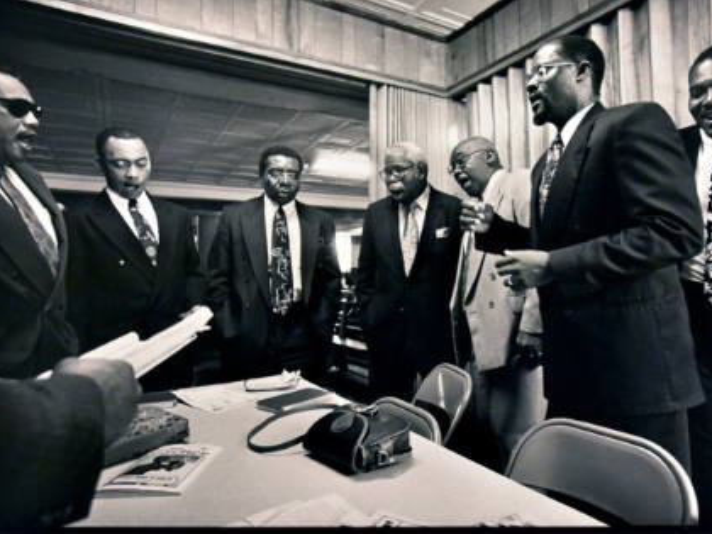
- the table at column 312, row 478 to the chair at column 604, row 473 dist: 589 millimetres.
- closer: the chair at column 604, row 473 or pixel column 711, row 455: The chair at column 604, row 473.
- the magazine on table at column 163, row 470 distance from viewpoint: 937 millimetres.
